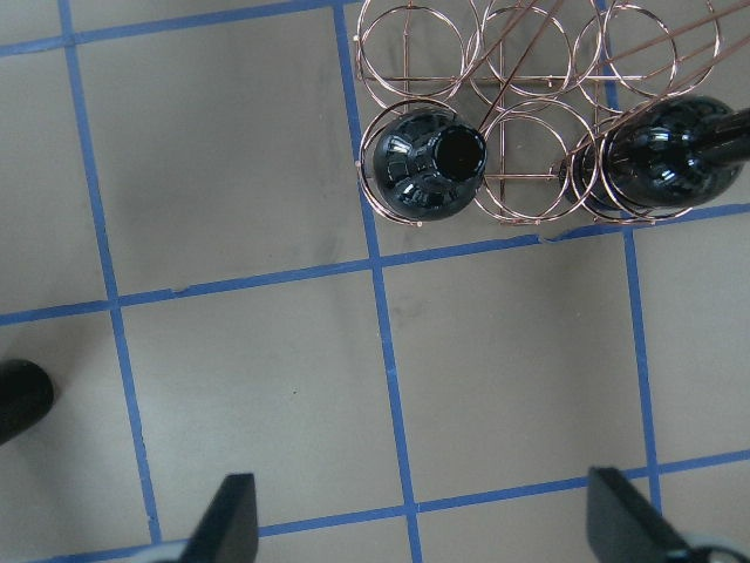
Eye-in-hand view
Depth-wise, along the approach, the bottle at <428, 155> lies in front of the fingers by 111 millimeters.
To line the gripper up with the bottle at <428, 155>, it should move 12 millimeters to the right and 106 millimeters up.
